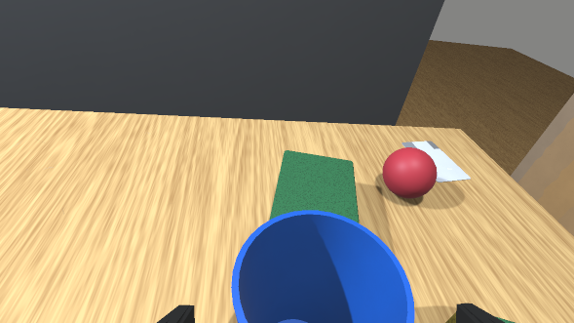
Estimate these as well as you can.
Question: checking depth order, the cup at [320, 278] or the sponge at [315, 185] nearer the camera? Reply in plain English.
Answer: The cup, by the look of it.

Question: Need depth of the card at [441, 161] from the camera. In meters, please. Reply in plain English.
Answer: The depth is 0.399 metres.

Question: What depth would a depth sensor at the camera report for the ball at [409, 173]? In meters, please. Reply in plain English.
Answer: Roughly 0.297 metres.

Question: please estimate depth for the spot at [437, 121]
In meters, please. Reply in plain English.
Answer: Somewhere near 2.400 metres.

